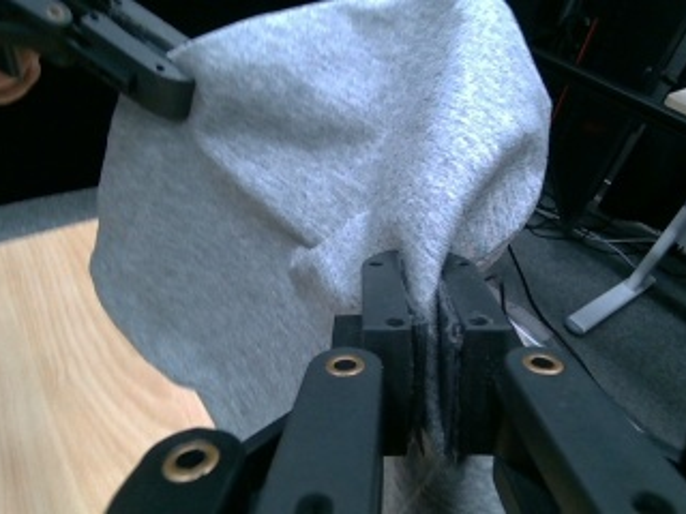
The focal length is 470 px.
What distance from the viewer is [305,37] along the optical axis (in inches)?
6.68

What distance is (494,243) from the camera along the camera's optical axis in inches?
4.80

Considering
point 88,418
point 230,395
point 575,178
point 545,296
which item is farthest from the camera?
point 575,178

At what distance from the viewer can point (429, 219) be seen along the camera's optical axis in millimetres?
102

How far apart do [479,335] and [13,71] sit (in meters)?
0.224

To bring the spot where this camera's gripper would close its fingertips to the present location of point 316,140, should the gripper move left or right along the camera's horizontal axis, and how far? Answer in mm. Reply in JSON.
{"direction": "left", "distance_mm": 26}

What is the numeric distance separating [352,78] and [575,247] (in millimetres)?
1831

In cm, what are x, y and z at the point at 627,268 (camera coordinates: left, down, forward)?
(-108.4, 4.5, 170.1)

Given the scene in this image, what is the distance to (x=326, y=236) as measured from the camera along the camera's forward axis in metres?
0.164

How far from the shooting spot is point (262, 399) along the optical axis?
18.3cm

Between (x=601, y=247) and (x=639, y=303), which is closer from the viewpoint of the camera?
(x=639, y=303)

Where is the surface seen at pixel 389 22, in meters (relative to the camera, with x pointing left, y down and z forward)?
(-0.017, -0.084, 0.165)

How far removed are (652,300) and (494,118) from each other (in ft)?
5.978

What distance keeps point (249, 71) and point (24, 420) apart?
37.1 centimetres

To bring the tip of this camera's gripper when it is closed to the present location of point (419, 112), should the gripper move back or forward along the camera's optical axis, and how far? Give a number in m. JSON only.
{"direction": "forward", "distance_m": 0.022}

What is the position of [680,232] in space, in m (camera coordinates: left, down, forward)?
(-1.062, -0.078, 1.387)

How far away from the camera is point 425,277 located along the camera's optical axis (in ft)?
0.315

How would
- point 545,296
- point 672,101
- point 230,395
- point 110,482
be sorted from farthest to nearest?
point 545,296 > point 672,101 > point 110,482 > point 230,395

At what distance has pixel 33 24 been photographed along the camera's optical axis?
0.172 meters

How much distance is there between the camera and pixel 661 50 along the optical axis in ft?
4.200

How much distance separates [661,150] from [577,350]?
91.0 centimetres

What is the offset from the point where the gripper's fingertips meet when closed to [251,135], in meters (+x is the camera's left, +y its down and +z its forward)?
(0.050, -0.051, 0.064)

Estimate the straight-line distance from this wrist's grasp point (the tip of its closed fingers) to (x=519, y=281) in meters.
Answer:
1.581

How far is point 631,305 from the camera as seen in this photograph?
5.080 ft

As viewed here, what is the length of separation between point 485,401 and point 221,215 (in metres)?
0.141

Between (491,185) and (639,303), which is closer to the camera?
(491,185)

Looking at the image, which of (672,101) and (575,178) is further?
(575,178)
